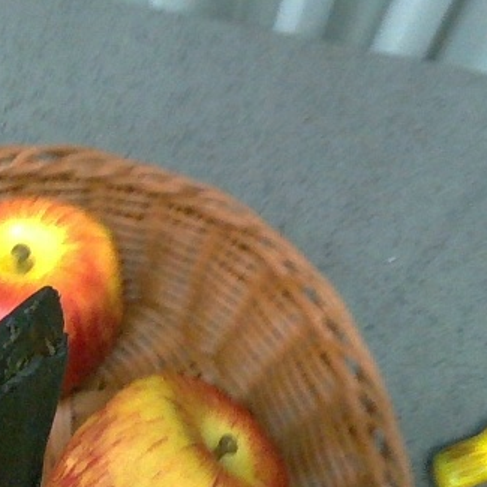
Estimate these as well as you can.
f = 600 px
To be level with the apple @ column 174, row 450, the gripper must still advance 23 millimetres.
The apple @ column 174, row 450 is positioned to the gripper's left.
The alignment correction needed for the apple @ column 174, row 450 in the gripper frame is 30 millimetres left and 81 millimetres down.
